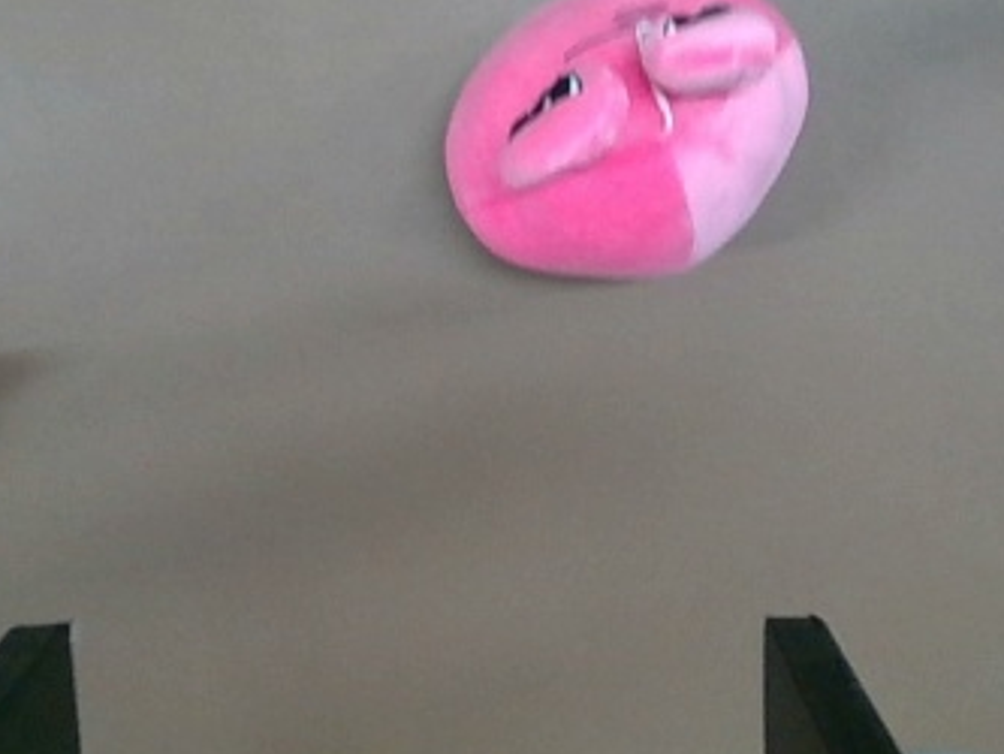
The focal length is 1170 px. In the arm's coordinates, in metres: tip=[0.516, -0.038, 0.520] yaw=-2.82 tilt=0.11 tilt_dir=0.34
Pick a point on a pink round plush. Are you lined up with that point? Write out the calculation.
Pink round plush: pixel (625, 125)
Where the gripper would land: (557, 235)
Gap right in the image ≈ 0.032 m
Gap up in the image ≈ 0.056 m
Image right, in the arm's axes = (cos(yaw), sin(yaw)) = (cos(-2.82), sin(-2.82)) = (-0.949, -0.316)
Image up, in the arm's axes = (-sin(yaw), cos(yaw)) = (0.316, -0.949)
Move = gap right × image right + gap up × image up = 0.032 × (-0.949, -0.316) + 0.056 × (0.316, -0.949) = (-0.013, -0.063) m
Goal = tip + move = (0.516, -0.038) + (-0.013, -0.063) = (0.503, -0.101) m
Length of the move = √((-0.013)² + (-0.063)²) = 0.064 m
Lined up (within 0.02 m)? 0.064 ≥ 0.02, so no
